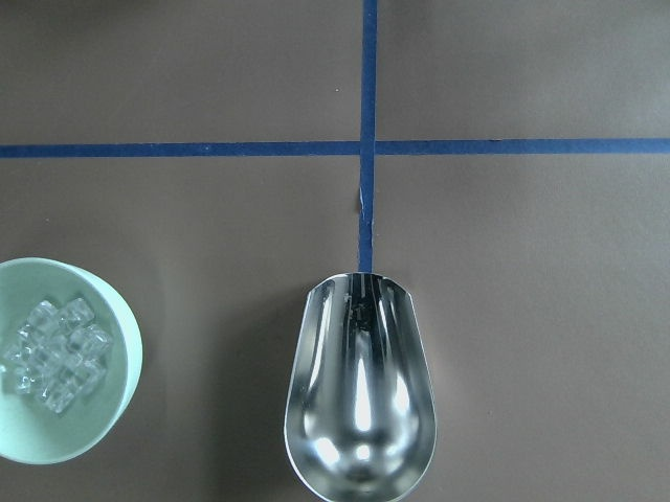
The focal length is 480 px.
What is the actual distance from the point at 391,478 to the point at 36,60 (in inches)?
15.94

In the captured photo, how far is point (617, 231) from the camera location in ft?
1.081

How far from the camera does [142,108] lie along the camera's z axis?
36.4cm

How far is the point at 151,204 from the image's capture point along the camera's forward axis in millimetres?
365

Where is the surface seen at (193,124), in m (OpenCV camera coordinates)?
(-0.106, -0.093, 0.360)

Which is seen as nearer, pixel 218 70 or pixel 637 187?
pixel 637 187

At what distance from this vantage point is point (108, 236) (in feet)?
1.215

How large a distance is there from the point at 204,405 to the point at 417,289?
0.181m

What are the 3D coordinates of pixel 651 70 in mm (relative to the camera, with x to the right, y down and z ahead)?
(213, -121, 325)

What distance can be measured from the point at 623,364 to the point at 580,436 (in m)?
0.058

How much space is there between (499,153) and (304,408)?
22.1cm

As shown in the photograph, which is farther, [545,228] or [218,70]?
[218,70]

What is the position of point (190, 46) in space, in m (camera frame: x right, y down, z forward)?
(-0.109, -0.151, 0.359)

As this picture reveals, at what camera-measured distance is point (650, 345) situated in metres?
0.329

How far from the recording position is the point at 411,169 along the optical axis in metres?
0.343

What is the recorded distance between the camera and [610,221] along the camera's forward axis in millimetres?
330

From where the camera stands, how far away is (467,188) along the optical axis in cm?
34.0

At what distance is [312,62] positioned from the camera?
350 mm

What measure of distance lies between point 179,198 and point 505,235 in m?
0.238

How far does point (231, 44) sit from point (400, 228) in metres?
0.183
